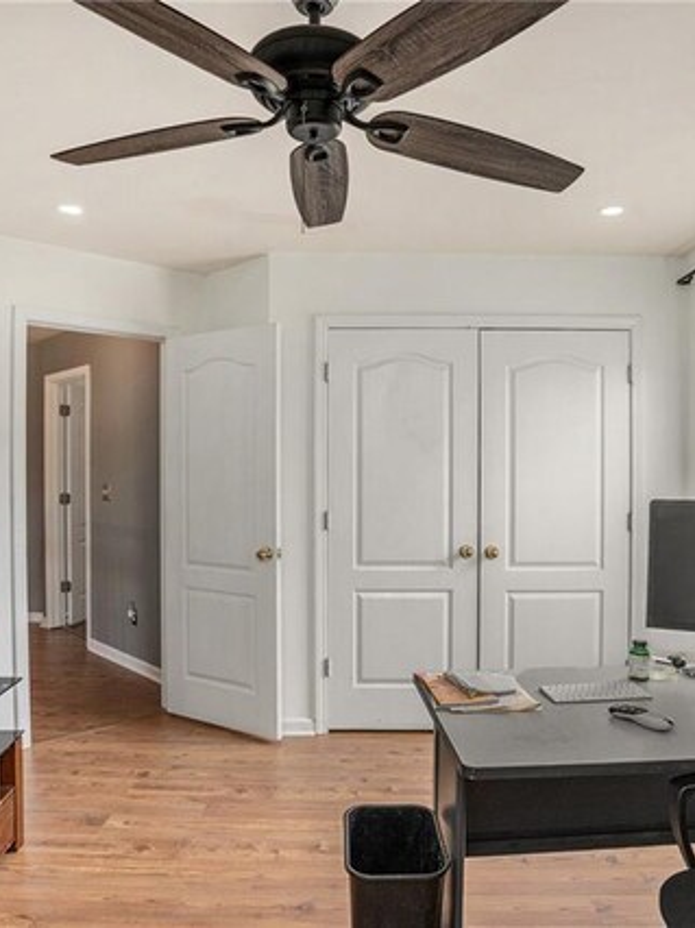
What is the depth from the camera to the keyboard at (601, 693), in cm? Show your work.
Opposite edges: (541, 694), (647, 689)
True size across the line of sight: about 30.1 cm
Apparent size = sqrt((647 - 541)^2 + (694 - 689)^2) = 106 px
Focal length: about 680 px
Depth = focal length * true size / apparent size = 680 * 30.1 / 106 = 193.1 cm
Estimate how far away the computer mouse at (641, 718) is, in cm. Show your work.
Opposite edges: (609, 706), (674, 727)
True size across the line of sight: about 17.5 cm
Apparent size = sqrt((674 - 609)^2 + (727 - 706)^2) = 68 px
Depth = focal length * true size / apparent size = 680 * 17.5 / 68 = 175.0 cm
